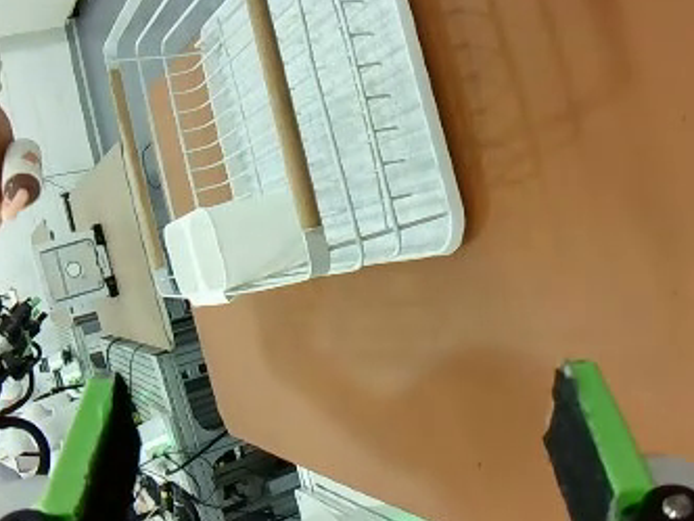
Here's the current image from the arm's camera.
i need the depth for the surface at column 611, row 300
In cm, please. A rough figure will do.
Answer: Roughly 47 centimeters
is the surface at column 414, row 427 behind the surface at column 116, row 233 depth-wise
Yes or no?
Answer: No
How far is the surface at column 611, row 300 from the surface at column 116, row 233 in cm? A rough figure will do.
Answer: Roughly 200 centimeters
What distance separates the surface at column 414, row 427 from the surface at column 410, row 176 in cm? A rough figure will do.
Answer: Roughly 26 centimeters
